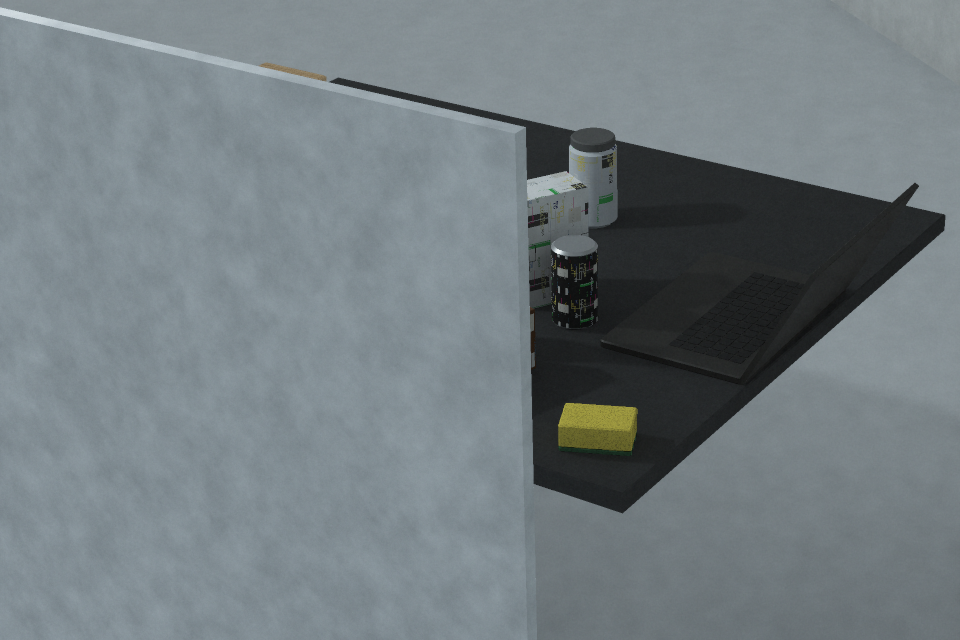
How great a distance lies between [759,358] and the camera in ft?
9.189

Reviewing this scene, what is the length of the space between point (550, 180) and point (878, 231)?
0.471 meters

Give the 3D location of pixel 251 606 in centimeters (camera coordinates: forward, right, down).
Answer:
(273.9, -29.6, 37.1)

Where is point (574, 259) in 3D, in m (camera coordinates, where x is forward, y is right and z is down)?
(2.939, 0.131, -0.084)

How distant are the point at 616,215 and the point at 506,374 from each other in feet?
3.399

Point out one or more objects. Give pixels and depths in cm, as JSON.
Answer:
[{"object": "sponge", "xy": [597, 429], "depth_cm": 267.2}, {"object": "can", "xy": [574, 282], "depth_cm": 295.5}]

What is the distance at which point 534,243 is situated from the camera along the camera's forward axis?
118.52 inches

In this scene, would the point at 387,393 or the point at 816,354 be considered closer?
the point at 387,393

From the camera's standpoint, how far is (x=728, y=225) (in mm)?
3293

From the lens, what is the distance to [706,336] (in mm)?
2937

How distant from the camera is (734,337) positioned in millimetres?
2932

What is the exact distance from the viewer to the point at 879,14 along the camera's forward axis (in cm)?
673.8

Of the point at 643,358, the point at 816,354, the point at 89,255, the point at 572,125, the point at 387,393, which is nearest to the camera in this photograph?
the point at 387,393

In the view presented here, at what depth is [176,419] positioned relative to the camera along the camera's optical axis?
2675mm

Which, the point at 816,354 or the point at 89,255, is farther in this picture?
the point at 816,354

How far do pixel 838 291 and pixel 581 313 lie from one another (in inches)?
14.63

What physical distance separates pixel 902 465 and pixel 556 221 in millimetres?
1650

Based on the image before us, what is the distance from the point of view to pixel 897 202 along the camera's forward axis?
289.3 cm
